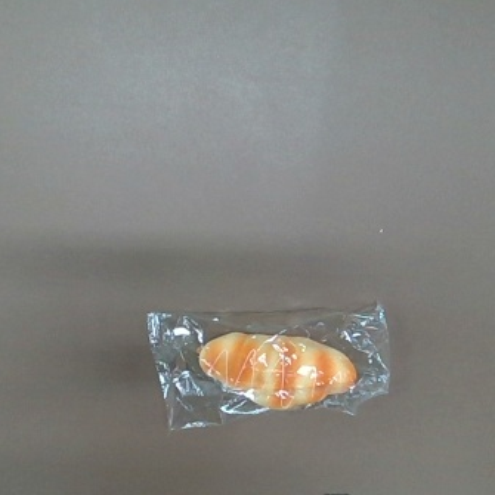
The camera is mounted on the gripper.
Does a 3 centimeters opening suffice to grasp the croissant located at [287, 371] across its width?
no

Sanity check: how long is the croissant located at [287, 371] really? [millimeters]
My estimate is 130 millimeters.

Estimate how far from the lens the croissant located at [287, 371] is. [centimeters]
Maybe 47.0 centimeters.

